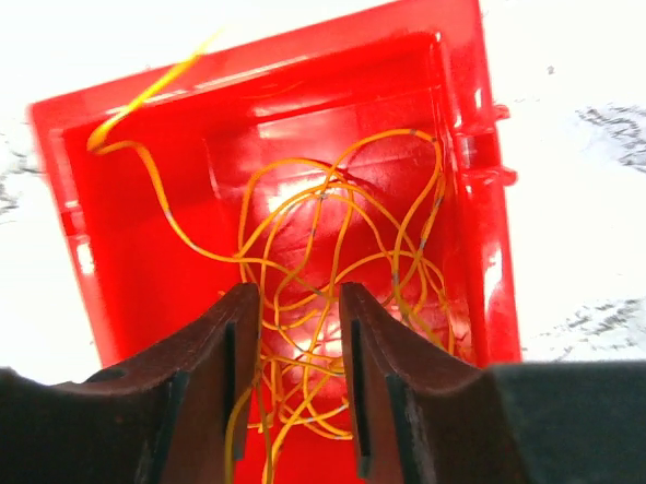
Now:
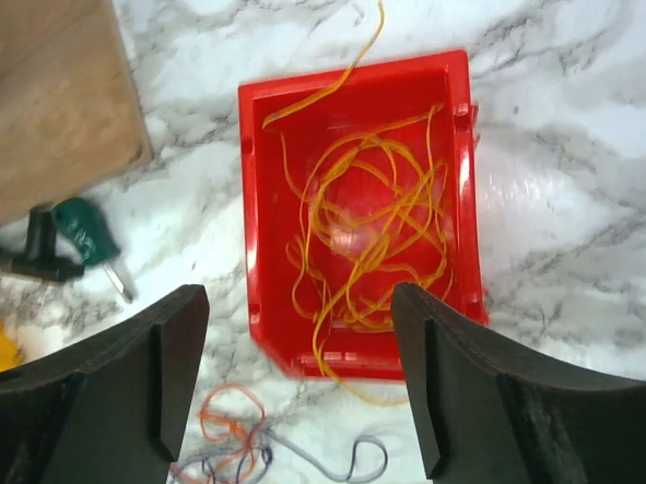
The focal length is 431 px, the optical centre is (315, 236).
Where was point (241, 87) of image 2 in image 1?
[33, 107]
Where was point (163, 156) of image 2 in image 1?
[9, 190]
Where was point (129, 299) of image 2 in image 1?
hidden
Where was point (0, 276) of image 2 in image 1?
out of view
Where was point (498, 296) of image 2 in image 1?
hidden
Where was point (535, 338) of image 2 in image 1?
hidden
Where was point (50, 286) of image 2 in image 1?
out of view
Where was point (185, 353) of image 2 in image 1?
on the gripper
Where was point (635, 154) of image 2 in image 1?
out of view
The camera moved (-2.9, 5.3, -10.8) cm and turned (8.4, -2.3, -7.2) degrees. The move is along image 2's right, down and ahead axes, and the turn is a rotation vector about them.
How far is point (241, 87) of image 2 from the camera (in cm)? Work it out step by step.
Match in image 1: (33, 107)
Lens distortion: small
Corrected for the turn = (33, 107) rotated by (-8.4, 2.3, 7.2) degrees = (80, 145)
Disparity in x = 80 - 241 = -161 px
Pixels from centre = 80 - 315 = -235 px
Depth = (focal length * move right - pixels from centre * move ahead) / disparity = (431 * (-2.9) - (-235) * (-10.8)) / (-161) = (-1249.9 - 2538) / (-161) = -3787.9 / (-161) = 23.5 cm
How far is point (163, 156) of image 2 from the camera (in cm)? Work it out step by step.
Match in image 1: (9, 190)
Lens distortion: small
Corrected for the turn = (9, 190) rotated by (-8.4, 2.3, 7.2) degrees = (41, 218)
Disparity in x = 41 - 163 = -122 px
Pixels from centre = 41 - 315 = -274 px
Depth = (focal length * move right - pixels from centre * move ahead) / disparity = (431 * (-2.9) - (-274) * (-10.8)) / (-122) = (-1249.9 - 2959.2) / (-122) = -4209.1 / (-122) = 34.5 cm
